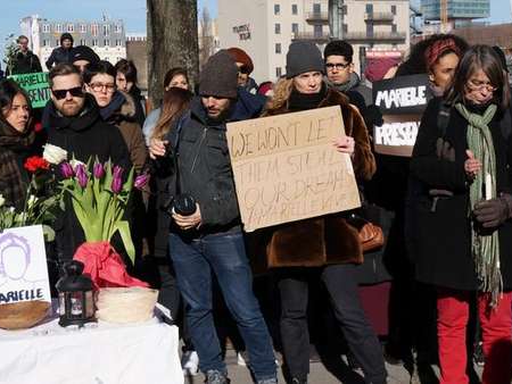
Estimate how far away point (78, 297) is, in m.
4.566
